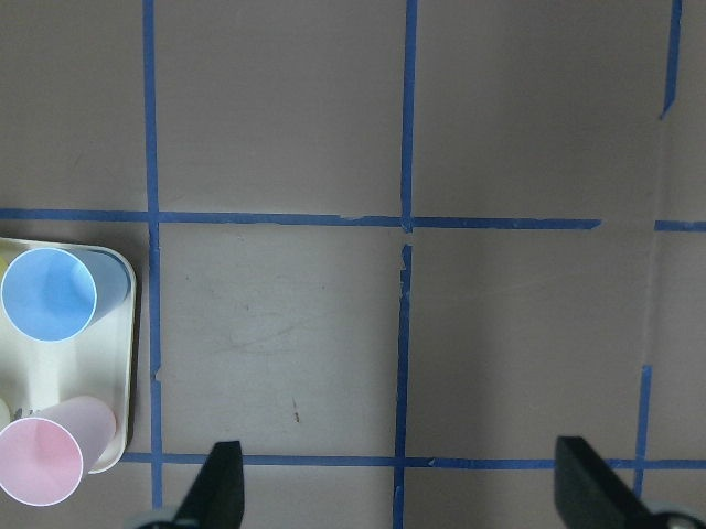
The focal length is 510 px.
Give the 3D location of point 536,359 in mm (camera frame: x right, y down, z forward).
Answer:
(176, 91, 499)

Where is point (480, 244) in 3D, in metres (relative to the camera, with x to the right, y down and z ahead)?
(0.118, -0.021, 0.487)

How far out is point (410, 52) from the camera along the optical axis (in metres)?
0.468

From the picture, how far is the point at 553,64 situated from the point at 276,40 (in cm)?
25.5

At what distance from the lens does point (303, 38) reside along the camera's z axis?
46.6 centimetres

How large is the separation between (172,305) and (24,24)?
28.8cm

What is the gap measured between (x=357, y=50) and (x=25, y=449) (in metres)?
0.469

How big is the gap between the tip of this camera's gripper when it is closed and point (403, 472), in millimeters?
380

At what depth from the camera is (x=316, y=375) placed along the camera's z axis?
498mm

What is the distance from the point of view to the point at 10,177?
1.561 feet

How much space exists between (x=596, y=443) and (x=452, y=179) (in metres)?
0.299

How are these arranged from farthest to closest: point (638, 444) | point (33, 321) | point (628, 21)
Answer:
1. point (638, 444)
2. point (628, 21)
3. point (33, 321)

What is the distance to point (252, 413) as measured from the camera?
0.502m

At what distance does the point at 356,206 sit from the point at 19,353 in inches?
14.00

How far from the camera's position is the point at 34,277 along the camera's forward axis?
1.425ft

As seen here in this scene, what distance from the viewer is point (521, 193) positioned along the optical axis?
1.583 feet

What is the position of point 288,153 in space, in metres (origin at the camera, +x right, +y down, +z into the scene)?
(-0.063, -0.105, 0.477)

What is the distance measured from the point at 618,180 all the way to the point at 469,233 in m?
0.149

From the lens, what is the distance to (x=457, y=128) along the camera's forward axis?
476 millimetres

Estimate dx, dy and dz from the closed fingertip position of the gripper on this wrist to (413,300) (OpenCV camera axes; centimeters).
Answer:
(4.2, -2.5, 33.1)

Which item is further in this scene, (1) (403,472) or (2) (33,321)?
(1) (403,472)

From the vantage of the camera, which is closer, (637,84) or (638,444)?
(637,84)

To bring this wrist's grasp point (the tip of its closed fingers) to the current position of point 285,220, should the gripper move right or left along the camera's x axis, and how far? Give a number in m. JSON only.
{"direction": "left", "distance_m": 0.079}

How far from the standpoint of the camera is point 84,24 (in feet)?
1.519

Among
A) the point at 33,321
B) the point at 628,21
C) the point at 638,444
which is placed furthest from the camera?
the point at 638,444

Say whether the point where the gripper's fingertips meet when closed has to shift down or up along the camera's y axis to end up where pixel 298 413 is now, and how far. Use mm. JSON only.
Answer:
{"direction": "down", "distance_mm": 87}
